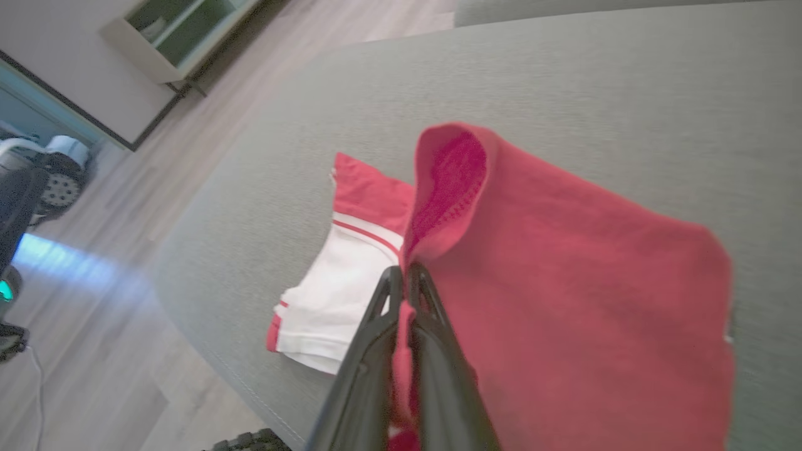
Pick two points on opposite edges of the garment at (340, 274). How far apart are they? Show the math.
Actual size ≈ 16.6 cm
Edge pixels: (304, 363), (381, 174)
Apparent size = √((381 − 304)² + (363 − 174)²) = 204 px
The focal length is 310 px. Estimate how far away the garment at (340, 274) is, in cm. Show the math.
Depth = focal length × actual size ÷ apparent size = 310 × 16.6 ÷ 204 = 25.2 cm
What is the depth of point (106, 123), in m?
1.859
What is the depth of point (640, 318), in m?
0.146
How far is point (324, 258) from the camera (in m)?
0.267
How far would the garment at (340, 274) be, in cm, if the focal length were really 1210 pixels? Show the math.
Depth = focal length × actual size ÷ apparent size = 1210 × 16.6 ÷ 204 = 98.5 cm
